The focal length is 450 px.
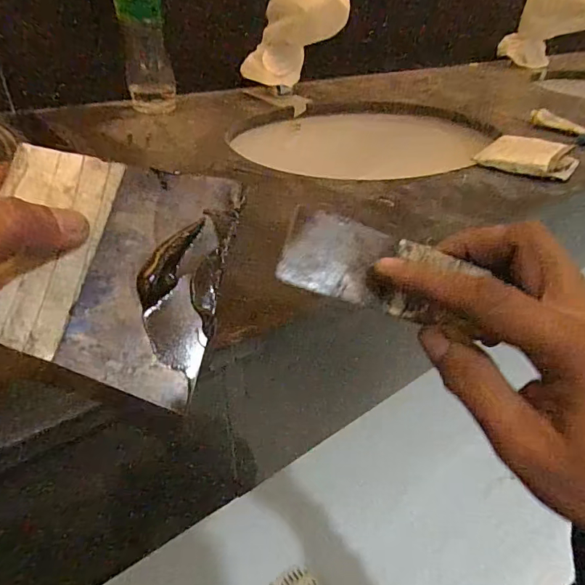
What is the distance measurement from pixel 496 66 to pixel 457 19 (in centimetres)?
15.9

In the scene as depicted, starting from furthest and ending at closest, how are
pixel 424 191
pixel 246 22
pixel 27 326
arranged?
1. pixel 246 22
2. pixel 424 191
3. pixel 27 326

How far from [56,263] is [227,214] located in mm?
76

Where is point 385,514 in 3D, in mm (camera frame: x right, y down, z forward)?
(201, 482, 953)

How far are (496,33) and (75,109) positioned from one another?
1049 mm

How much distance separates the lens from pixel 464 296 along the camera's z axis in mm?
179

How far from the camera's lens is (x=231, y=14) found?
0.730 m

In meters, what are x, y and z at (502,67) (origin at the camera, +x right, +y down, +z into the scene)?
(0.539, -0.576, 1.157)

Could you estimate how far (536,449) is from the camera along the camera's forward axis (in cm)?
17.2

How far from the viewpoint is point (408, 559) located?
2.920 ft

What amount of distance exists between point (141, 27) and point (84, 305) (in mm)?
585

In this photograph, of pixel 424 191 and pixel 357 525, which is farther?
pixel 357 525

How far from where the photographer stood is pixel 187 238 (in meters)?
0.214

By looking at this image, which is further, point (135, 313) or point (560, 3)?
point (560, 3)

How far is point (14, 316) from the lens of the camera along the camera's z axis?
192mm

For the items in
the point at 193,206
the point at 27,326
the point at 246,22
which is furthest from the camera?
the point at 246,22

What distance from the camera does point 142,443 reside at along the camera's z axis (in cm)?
31.9

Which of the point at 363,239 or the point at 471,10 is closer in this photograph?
the point at 363,239

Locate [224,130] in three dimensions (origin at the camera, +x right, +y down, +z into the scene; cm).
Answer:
(-9.6, -23.2, 67.0)

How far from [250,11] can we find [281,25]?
0.227 feet

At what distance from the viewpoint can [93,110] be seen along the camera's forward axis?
667mm

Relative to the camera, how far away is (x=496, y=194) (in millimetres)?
481

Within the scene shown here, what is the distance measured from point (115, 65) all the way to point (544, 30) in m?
1.034
